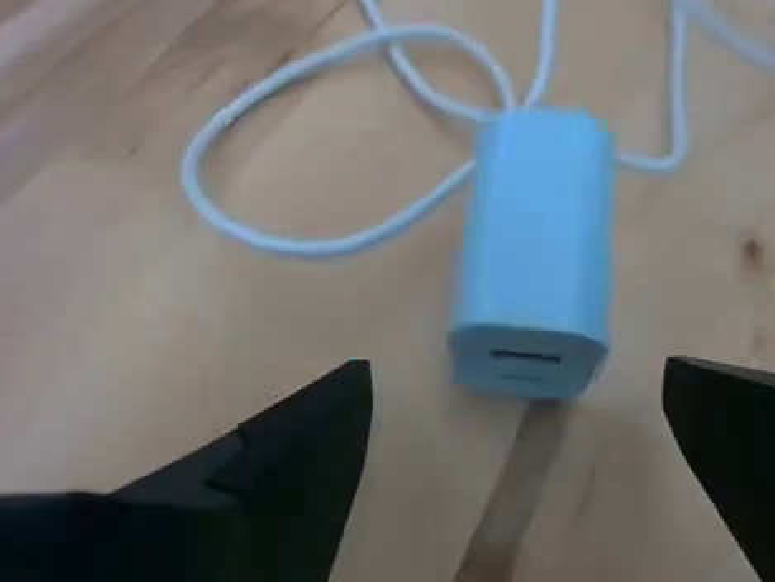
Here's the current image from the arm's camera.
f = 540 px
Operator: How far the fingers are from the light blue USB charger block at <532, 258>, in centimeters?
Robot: My estimate: 2.6 centimeters.
